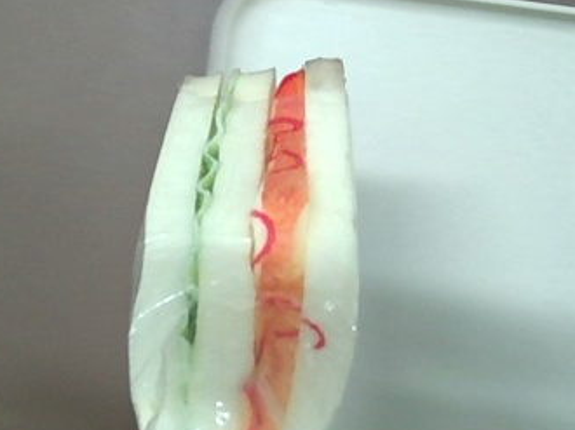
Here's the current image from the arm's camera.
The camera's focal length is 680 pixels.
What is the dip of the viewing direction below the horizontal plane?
83°
